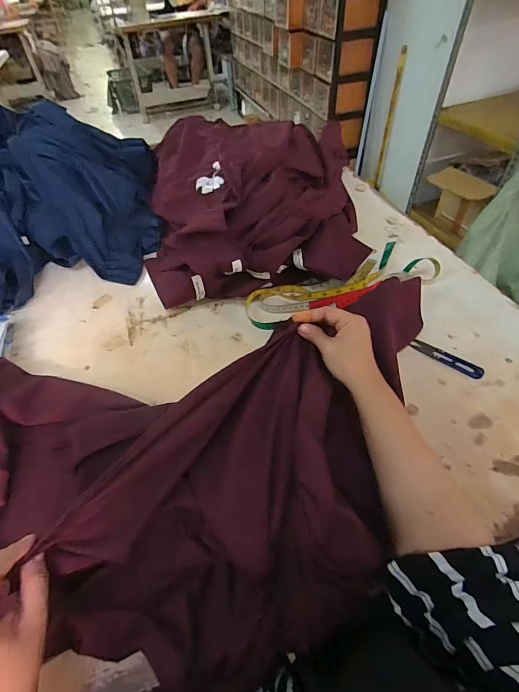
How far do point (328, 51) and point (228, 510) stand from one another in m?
2.275

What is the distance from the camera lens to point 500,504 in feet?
1.263

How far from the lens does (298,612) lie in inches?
12.40

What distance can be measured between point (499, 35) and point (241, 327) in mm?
1506

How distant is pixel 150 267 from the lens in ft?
2.320

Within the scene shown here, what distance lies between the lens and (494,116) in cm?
139.9

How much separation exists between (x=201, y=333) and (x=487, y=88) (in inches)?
60.74

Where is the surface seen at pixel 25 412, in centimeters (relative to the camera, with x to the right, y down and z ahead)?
(-31.9, 9.1, 47.6)

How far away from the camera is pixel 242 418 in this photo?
0.372 m

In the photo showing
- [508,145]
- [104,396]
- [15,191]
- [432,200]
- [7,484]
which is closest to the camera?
[7,484]

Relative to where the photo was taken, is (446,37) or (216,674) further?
(446,37)

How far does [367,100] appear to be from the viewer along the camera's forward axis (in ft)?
6.547

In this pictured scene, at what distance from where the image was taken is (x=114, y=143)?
0.808 meters

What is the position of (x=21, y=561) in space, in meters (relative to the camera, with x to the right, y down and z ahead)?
(-0.187, 0.169, 0.270)

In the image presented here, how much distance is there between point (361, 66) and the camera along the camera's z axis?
1892mm

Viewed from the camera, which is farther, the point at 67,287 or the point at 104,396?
the point at 67,287

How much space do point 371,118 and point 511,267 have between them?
5.115ft

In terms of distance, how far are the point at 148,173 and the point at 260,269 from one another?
437mm

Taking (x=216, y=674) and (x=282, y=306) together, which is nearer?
(x=216, y=674)

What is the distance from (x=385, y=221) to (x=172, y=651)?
0.803m

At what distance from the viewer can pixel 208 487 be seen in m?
0.348

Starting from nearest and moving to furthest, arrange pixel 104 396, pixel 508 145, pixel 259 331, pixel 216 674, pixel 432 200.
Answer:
pixel 216 674
pixel 104 396
pixel 259 331
pixel 508 145
pixel 432 200

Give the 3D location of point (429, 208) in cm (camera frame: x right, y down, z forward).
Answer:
(85.2, -69.0, 180.9)
